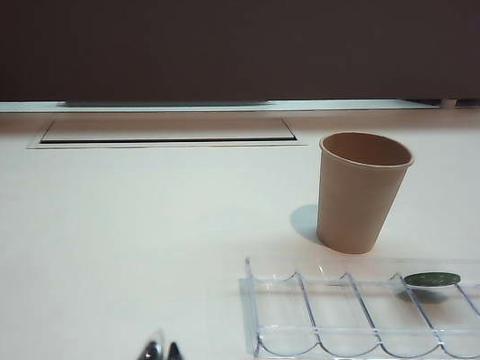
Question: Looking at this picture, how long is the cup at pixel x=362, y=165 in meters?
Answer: 0.109 m.

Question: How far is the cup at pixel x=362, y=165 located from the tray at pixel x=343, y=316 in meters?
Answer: 0.116 m.

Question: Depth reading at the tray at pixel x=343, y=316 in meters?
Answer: 0.306 m.

